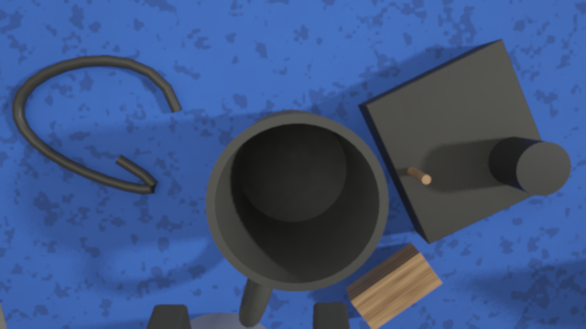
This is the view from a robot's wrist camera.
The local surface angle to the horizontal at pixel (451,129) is 0°.
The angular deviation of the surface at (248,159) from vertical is 90°.
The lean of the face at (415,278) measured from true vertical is 90°.
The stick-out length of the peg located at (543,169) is 1 in.
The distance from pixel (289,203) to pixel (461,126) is 4 in.
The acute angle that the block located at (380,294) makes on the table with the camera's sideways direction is 37°.
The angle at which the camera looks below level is 81°.
